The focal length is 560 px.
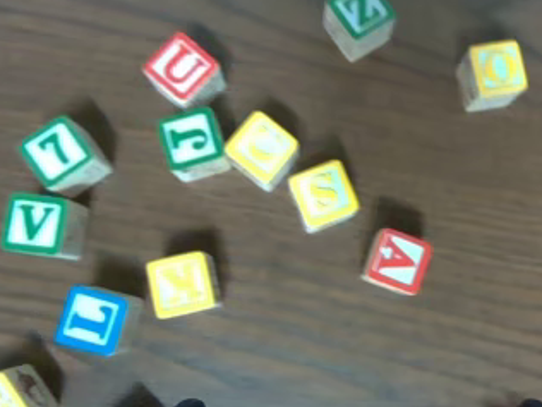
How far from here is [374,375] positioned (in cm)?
31.4

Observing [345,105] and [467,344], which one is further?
[345,105]

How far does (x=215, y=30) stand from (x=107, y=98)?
7.6 centimetres

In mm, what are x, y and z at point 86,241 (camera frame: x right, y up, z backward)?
(-103, -22, -336)

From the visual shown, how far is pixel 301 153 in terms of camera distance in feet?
1.107

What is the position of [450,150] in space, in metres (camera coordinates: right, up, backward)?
(0.110, 0.033, -0.332)

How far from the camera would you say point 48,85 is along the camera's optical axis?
1.157 feet

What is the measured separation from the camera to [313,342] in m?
0.319

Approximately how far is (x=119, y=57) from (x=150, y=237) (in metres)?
0.110

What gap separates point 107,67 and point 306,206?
14.9 centimetres

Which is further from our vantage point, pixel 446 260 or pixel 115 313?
pixel 446 260

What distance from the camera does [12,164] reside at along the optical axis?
1.137 feet

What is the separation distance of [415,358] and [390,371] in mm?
17

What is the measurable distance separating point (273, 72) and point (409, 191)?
0.109m

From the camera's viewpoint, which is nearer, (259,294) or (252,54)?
(259,294)

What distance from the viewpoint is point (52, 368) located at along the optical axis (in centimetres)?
32.6

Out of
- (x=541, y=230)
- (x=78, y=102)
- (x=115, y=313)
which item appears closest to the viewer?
(x=115, y=313)

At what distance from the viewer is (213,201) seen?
336mm

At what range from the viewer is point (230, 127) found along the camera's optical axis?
0.342 meters

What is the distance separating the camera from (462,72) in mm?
329

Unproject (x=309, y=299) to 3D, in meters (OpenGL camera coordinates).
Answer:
(0.023, -0.056, -0.323)

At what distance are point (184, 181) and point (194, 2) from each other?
0.111 m

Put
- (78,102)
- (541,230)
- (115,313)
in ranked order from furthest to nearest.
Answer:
1. (78,102)
2. (541,230)
3. (115,313)
